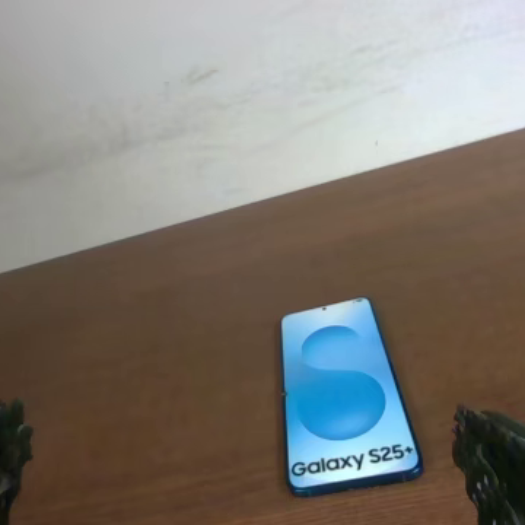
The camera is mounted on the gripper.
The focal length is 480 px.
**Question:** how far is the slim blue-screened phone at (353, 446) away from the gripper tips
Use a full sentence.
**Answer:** The gap between the jaw tips and the slim blue-screened phone is about 20 cm.

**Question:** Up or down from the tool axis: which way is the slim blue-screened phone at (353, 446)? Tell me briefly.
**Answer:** It's down.

